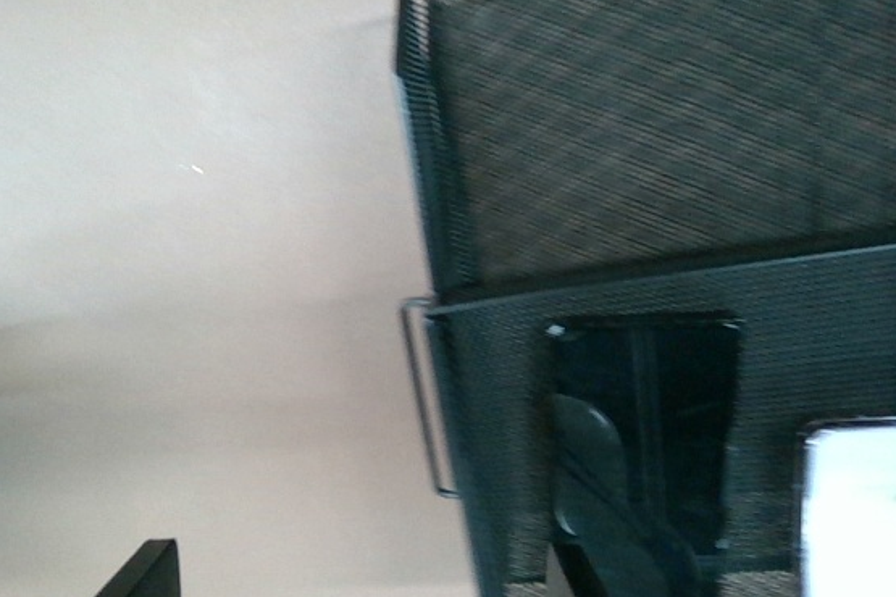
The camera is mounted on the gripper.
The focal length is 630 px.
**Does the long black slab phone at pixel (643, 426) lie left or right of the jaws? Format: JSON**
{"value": "right"}

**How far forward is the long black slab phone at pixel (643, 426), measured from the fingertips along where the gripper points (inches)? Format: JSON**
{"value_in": 3.5}

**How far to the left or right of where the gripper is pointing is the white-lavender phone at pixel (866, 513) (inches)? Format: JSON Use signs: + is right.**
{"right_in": 7.3}

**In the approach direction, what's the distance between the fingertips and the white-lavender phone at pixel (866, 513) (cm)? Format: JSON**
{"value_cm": 6.8}

